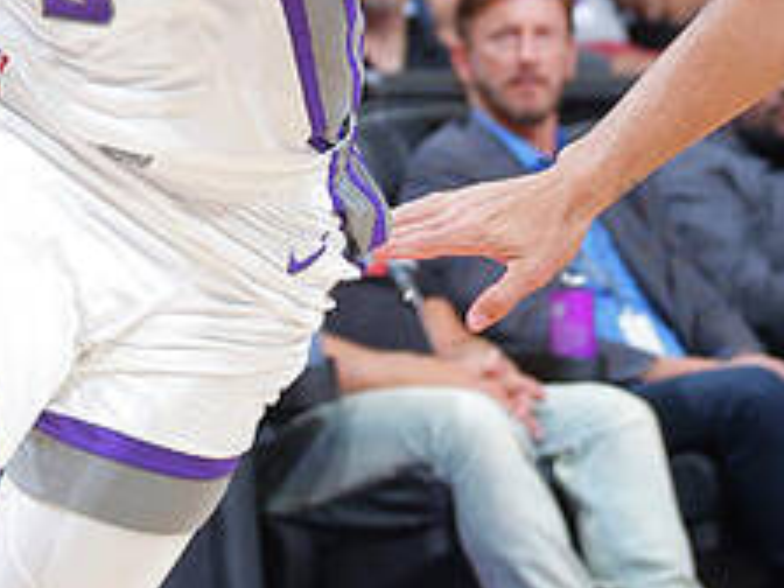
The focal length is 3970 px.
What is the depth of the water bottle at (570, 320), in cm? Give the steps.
Edge pixels: (568, 274), (576, 380)
Real size ≈ 20.7 cm
Apparent size = √((576 − 568)² + (380 − 274)²) = 106 px
Distance = focal length × real size / apparent size = 3970 × 20.7 / 106 = 775.3 cm
